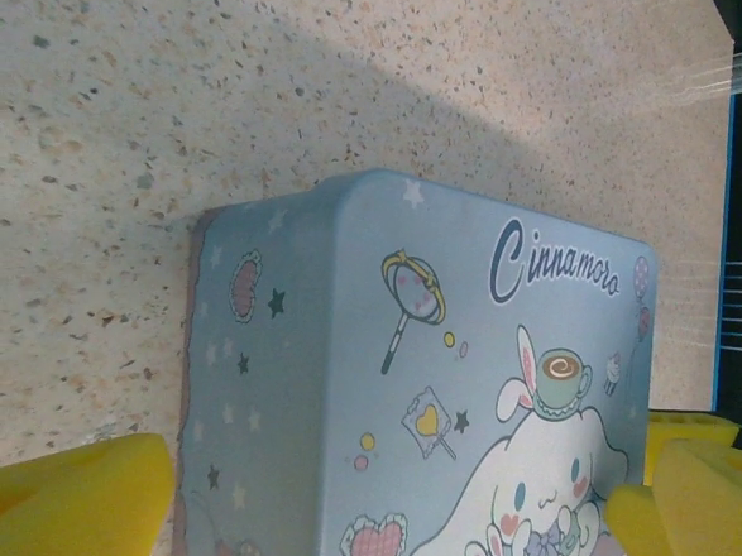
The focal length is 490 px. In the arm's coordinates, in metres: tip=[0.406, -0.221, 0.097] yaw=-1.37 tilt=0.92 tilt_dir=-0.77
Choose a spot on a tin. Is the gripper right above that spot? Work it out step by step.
Tin: at (417, 356)
Where the gripper would land: (373, 448)
Error right in the image: about 0.012 m
Error up in the image: about 0.017 m
Image right, in the arm's axes = (cos(yaw), sin(yaw)) = (cos(-1.37), sin(-1.37)) = (0.199, -0.980)
Image up, in the arm's axes = (-sin(yaw), cos(yaw)) = (0.980, 0.199)
Move = error right * image right + error up * image up = 0.012 * (0.199, -0.980) + 0.017 * (0.980, 0.199) = (0.019, -0.008) m
Goal = tip + move = (0.406, -0.221) + (0.019, -0.008) = (0.425, -0.229) m
Distance to move = sqrt(0.019^2 + (-0.008)^2) = 0.021 m
Lined up (within 0.02 m)? 0.021 >= 0.02, so no
